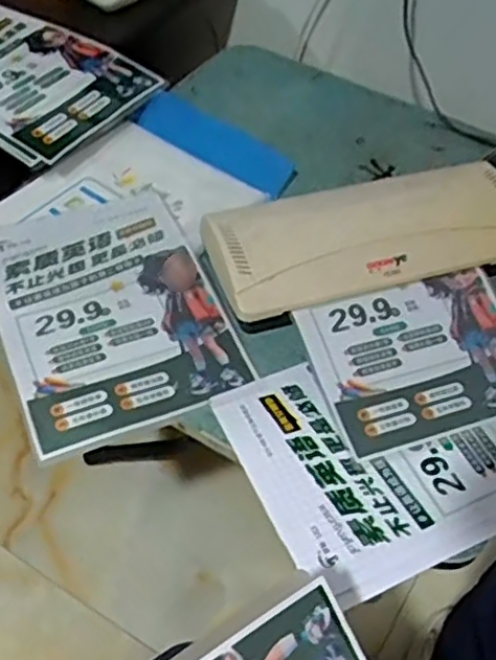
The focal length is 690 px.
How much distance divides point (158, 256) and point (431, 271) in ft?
0.956

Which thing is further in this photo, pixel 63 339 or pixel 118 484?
pixel 118 484

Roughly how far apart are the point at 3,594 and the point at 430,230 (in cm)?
75.2

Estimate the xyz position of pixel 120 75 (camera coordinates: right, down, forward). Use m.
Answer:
(-0.163, -0.326, 0.917)

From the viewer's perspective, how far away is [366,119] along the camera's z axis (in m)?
0.946

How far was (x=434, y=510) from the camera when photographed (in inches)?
22.77

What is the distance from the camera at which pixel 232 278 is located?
68.4cm

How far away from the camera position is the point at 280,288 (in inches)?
27.29

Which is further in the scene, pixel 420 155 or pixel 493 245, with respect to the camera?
pixel 420 155

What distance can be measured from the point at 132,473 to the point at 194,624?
0.869 feet

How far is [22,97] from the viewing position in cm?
87.4

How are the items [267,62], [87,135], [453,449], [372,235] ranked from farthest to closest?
[267,62], [87,135], [372,235], [453,449]

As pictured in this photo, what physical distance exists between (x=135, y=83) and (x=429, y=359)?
53.6 centimetres

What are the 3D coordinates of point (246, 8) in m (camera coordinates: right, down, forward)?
(-0.002, -0.549, 1.223)

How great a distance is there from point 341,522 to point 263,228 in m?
0.307

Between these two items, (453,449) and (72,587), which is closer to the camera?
(453,449)

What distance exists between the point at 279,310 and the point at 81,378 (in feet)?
0.658

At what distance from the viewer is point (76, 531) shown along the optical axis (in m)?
1.034

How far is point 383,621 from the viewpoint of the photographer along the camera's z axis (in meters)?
0.862

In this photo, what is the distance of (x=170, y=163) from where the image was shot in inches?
34.02

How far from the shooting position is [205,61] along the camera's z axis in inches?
41.99

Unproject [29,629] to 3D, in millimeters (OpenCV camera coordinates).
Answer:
(-297, 407, 928)

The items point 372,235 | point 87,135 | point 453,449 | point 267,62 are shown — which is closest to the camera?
point 453,449
